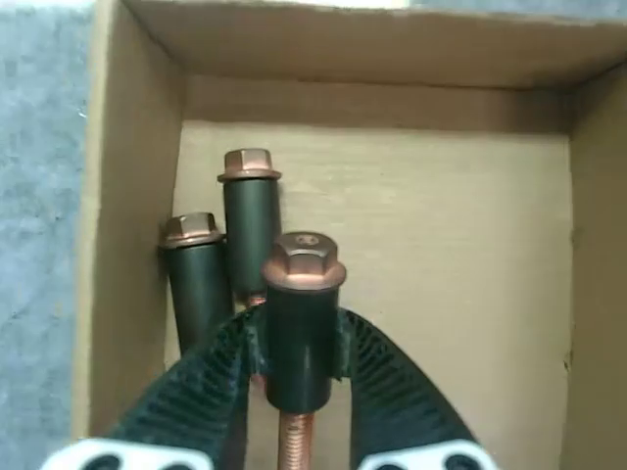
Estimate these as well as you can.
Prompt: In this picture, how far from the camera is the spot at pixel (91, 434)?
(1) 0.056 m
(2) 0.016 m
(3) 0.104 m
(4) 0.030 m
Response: (3) 0.104 m

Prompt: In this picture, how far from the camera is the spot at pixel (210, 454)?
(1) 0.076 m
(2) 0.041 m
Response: (1) 0.076 m

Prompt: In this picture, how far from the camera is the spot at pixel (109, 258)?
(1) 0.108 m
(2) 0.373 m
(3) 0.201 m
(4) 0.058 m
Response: (1) 0.108 m

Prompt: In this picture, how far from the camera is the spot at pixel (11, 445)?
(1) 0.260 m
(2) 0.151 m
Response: (2) 0.151 m

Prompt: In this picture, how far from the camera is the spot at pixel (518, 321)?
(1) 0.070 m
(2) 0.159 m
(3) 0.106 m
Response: (2) 0.159 m

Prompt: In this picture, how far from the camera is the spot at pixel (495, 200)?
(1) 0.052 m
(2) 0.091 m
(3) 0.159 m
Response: (3) 0.159 m

